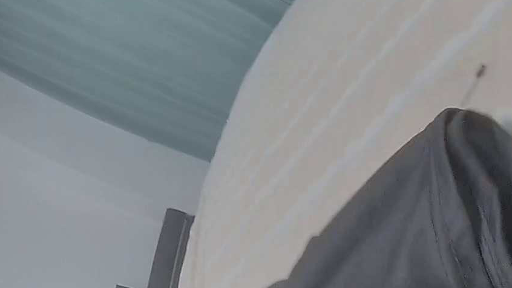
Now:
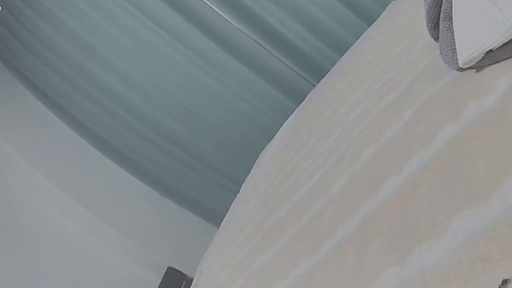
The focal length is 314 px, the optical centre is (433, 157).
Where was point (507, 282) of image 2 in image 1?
[484, 67]
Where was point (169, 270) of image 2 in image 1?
[169, 212]
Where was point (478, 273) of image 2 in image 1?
[464, 69]
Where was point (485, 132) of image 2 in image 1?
out of view
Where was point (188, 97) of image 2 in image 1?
[165, 36]
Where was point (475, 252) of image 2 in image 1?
[460, 59]
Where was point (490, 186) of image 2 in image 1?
[468, 19]
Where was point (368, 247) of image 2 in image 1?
[376, 89]
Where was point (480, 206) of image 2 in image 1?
[462, 33]
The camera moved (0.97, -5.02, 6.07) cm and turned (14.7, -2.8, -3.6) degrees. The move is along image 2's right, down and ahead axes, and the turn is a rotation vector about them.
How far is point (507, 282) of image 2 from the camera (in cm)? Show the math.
Match in image 1: (484, 67)
Lens distortion: too large to triangulate
Estimated depth ≈ 11.2 cm
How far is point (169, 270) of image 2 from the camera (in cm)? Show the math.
Match in image 1: (169, 212)
Lens distortion: too large to triangulate
Estimated depth ≈ 176.5 cm
